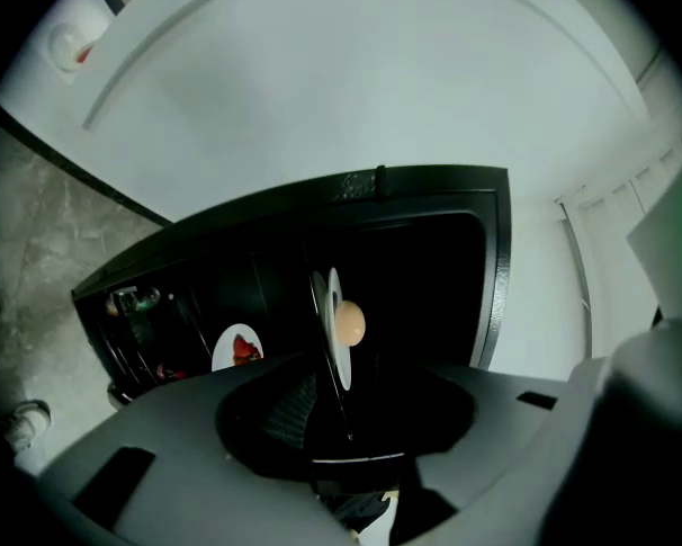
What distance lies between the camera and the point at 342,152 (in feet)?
1.570

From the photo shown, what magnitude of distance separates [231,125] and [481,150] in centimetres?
83.6

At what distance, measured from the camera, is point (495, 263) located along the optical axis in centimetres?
11.2

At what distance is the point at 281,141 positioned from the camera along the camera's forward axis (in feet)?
1.350

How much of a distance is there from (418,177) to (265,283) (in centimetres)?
43.3

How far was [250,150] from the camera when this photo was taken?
1.365 ft

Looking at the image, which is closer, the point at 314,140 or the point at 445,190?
the point at 445,190

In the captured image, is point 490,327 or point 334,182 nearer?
point 334,182

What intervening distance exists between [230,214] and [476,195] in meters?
0.187

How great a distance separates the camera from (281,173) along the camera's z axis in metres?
0.532

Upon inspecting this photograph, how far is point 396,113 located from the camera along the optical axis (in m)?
0.346

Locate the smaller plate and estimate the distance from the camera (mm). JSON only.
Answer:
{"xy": [223, 349], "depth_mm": 262}

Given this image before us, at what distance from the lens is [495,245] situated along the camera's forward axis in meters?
0.108

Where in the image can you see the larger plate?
(334, 289)

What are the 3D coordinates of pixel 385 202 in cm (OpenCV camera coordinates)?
(2.9, -4.7, 10.6)

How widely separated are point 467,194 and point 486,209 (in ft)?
0.071

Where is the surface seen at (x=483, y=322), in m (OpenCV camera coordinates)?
(0.131, 0.047, 0.127)

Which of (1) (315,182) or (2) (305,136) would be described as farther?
(2) (305,136)

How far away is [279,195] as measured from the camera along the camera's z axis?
0.355 feet
